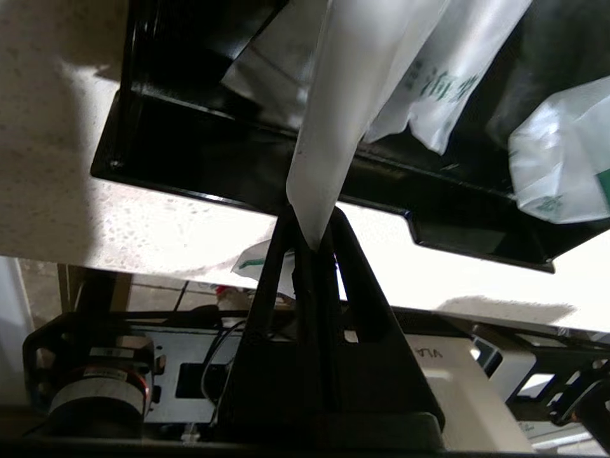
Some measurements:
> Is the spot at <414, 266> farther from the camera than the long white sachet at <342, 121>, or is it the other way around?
the spot at <414, 266>
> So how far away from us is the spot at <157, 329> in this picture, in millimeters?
~406 mm
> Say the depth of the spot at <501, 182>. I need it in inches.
~9 in
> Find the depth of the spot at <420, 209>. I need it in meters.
~0.19 m
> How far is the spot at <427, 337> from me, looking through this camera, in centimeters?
~51 cm
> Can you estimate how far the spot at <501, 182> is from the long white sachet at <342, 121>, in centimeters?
~15 cm
